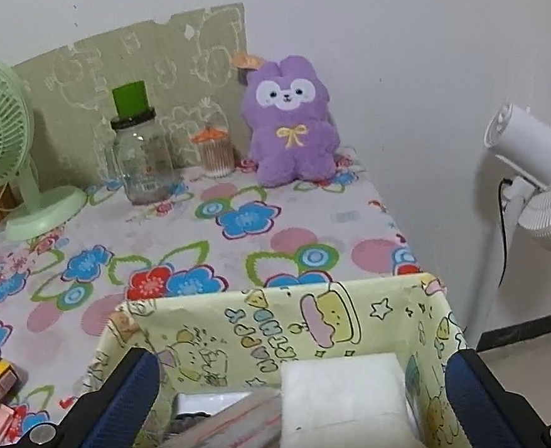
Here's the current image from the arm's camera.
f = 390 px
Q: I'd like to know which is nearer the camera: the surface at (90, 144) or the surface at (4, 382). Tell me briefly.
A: The surface at (4, 382) sits closer.
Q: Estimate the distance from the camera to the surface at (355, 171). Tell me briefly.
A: 23.2 inches from the camera.
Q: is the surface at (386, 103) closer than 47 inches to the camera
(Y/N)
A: Y
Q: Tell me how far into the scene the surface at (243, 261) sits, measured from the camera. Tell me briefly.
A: That's 16.6 inches.
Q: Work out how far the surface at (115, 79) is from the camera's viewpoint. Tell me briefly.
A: Roughly 24.7 inches.
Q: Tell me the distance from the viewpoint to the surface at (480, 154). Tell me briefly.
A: 28.4 inches, roughly.
